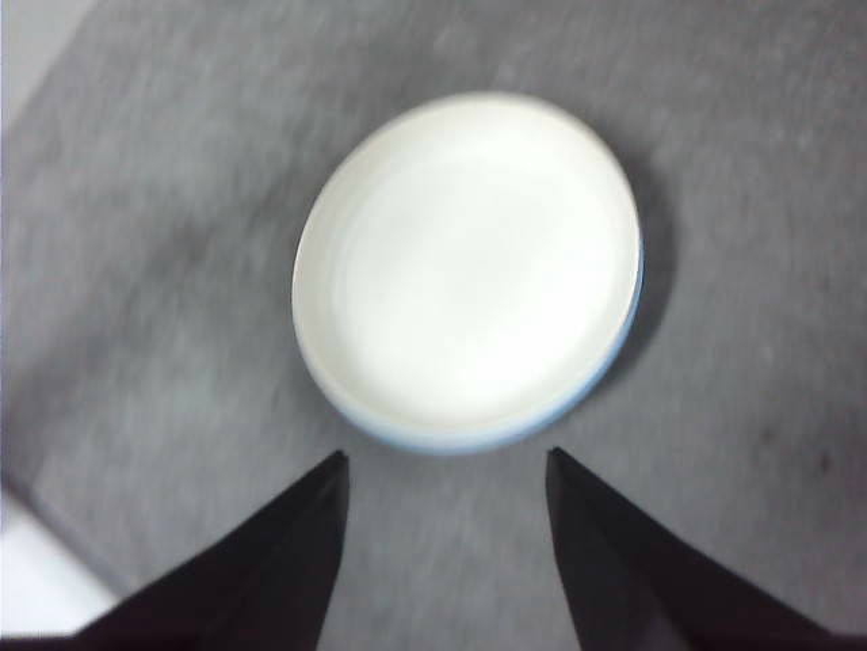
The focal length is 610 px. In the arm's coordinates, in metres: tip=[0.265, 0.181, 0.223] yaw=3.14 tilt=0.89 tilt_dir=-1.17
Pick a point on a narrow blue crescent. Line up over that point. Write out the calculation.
Narrow blue crescent: at (626, 327)
Spot straight below the gripper: (626, 549)
Offset right in the picture: about 0.017 m
Offset up in the picture: about 0.096 m
Picture right, in the arm's axes = (cos(yaw), sin(yaw)) = (cos(3.14), sin(3.14)) = (-1.000, 0.002)
Picture up, in the arm's axes = (-sin(yaw), cos(yaw)) = (-0.002, -1.000)
Move = offset right * picture right + offset up * picture up = 0.017 * (-1.000, 0.002) + 0.096 * (-0.002, -1.000) = (-0.017, -0.096) m
Target = tip + move = (0.265, 0.181) + (-0.017, -0.096) = (0.248, 0.085) m
Length of the move = sqrt((-0.017)^2 + (-0.096)^2) = 0.097 m
Lined up before the move (within 0.02 m)? 0.097 >= 0.02, so no
